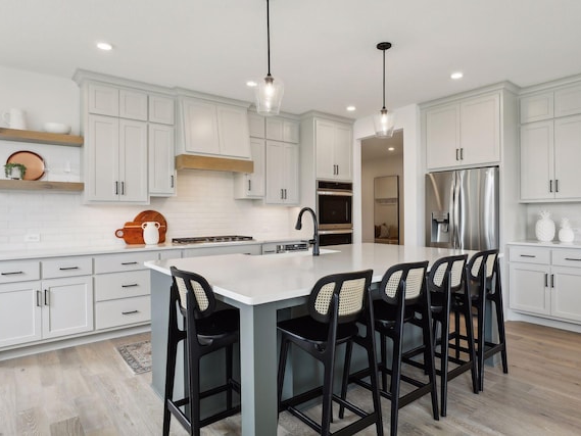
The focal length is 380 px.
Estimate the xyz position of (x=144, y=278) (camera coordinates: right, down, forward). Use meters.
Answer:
(-1.48, 0.61, 3.89)

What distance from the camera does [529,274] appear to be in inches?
158

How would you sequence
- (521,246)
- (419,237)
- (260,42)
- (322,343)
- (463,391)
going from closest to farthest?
(322,343)
(463,391)
(260,42)
(521,246)
(419,237)

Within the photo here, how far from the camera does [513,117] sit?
4263 millimetres

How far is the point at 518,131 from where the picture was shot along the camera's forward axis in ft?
14.3

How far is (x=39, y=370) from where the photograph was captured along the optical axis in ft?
10.0

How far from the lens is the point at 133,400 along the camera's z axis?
2492 millimetres

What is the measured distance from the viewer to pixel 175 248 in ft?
13.2

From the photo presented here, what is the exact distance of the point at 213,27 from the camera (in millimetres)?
2938

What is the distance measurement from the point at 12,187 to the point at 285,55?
109 inches

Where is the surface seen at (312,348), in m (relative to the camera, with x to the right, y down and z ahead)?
(0.10, 0.60, 1.75)

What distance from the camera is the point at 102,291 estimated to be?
3.66m

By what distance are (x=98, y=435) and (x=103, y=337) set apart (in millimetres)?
1807

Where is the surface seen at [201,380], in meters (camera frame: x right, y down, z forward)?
(-0.50, 0.92, 2.16)

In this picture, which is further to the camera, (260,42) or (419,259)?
(260,42)

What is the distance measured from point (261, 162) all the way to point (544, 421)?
159 inches

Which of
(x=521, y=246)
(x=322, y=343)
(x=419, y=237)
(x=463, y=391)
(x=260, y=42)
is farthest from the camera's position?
(x=419, y=237)

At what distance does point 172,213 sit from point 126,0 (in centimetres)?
253

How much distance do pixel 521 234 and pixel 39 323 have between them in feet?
16.7

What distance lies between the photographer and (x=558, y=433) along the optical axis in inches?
80.2

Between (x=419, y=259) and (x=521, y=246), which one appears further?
(x=521, y=246)

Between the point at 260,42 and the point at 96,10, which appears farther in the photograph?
the point at 260,42

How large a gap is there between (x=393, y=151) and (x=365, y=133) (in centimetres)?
288
